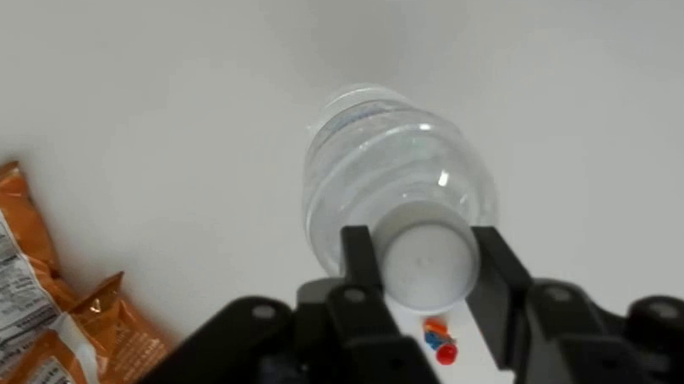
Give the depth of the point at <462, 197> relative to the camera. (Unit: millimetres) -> 176 mm
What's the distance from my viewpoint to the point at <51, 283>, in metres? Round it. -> 0.38 m
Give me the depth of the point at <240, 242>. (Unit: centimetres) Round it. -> 40 cm
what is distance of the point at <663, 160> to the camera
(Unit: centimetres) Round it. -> 40 cm
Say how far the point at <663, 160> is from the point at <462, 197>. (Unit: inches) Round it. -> 11 in
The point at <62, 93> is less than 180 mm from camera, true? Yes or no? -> No
